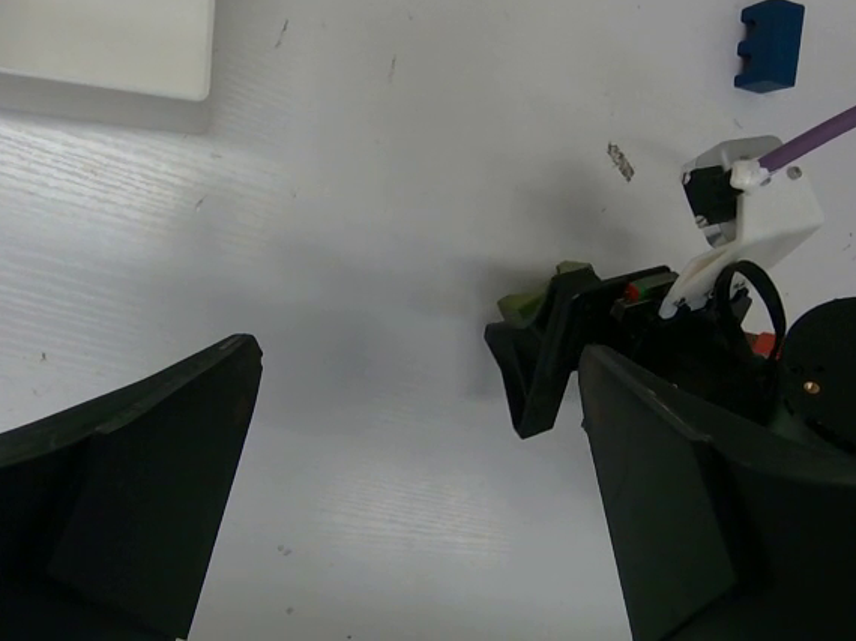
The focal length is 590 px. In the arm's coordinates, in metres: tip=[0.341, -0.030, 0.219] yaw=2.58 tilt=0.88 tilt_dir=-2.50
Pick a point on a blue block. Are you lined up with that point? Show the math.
Blue block: pixel (768, 51)
Going straight down, the gripper lands at: (289, 289)
Offset right in the image: about 0.336 m
Offset up in the image: about 0.166 m
Image right, in the arm's axes = (cos(yaw), sin(yaw)) = (cos(2.58), sin(2.58)) = (-0.846, 0.533)
Image up, in the arm's axes = (-sin(yaw), cos(yaw)) = (-0.533, -0.846)
Move = offset right * image right + offset up * image up = 0.336 * (-0.846, 0.533) + 0.166 * (-0.533, -0.846) = (-0.373, 0.039) m
Target = tip + move = (0.341, -0.030) + (-0.373, 0.039) = (-0.032, 0.009) m
Length of the move = sqrt((-0.373)^2 + 0.039^2) = 0.375 m
Lined up (within 0.02 m)? 0.375 >= 0.02, so no
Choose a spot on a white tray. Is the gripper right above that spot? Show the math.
White tray: pixel (87, 14)
Going straight down, the gripper lands at: (289, 289)
Offset right in the image: about -0.097 m
Offset up in the image: about 0.139 m
Image right, in the arm's axes = (cos(yaw), sin(yaw)) = (cos(2.58), sin(2.58)) = (-0.846, 0.533)
Image up, in the arm's axes = (-sin(yaw), cos(yaw)) = (-0.533, -0.846)
Move = offset right * image right + offset up * image up = -0.097 * (-0.846, 0.533) + 0.139 * (-0.533, -0.846) = (0.008, -0.169) m
Target = tip + move = (0.341, -0.030) + (0.008, -0.169) = (0.349, -0.199) m
Length of the move = sqrt(0.008^2 + (-0.169)^2) = 0.169 m
Lined up (within 0.02 m)? 0.169 >= 0.02, so no
